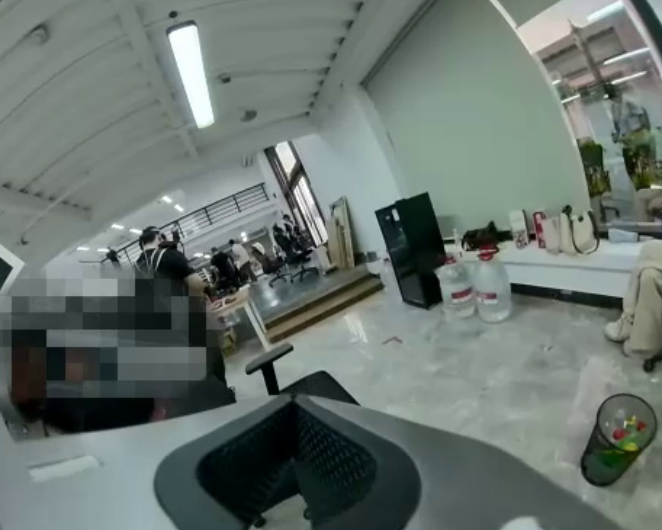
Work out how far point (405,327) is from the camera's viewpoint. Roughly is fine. The camera is 1.9 m from point (405,327).
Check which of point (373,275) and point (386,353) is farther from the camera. The more distant is point (373,275).
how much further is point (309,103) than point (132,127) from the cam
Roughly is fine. My estimate is 1.5 m.
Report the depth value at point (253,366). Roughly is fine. Roughly 0.9 m.
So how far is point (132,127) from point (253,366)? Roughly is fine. The distance is about 2.5 m.
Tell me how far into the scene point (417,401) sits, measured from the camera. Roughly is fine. Around 1.1 m.
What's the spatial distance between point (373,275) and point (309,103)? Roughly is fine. I'd say 2.8 m.
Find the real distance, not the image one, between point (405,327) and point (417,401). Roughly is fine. About 0.9 m.
